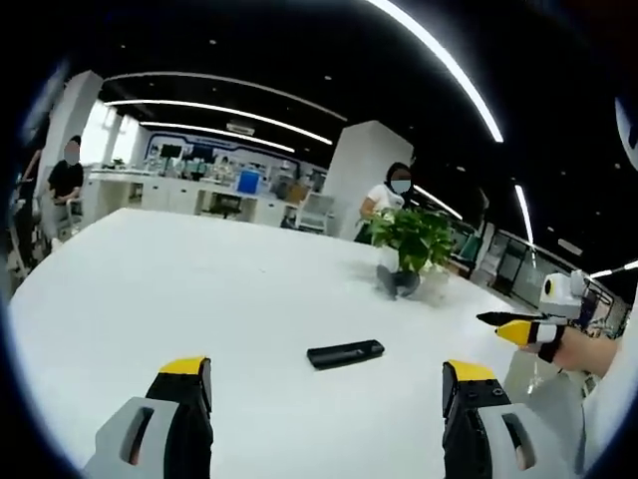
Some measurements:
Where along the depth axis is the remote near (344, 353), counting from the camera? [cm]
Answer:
32.7 cm
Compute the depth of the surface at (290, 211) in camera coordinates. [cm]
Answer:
268.9 cm
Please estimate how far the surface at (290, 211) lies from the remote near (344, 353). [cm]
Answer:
253.9 cm
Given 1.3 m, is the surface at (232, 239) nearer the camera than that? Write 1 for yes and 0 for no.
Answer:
1
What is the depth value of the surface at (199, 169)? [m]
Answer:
3.478 m
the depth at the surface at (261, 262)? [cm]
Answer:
61.4 cm
